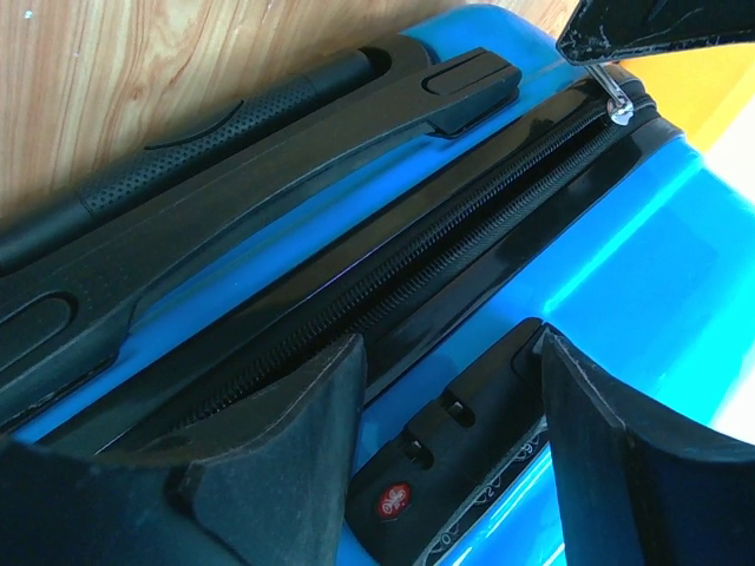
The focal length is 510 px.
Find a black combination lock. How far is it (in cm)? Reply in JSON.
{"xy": [452, 460], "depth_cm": 14.2}
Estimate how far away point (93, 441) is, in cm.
13.5
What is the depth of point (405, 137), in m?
0.184
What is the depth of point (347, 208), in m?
0.176
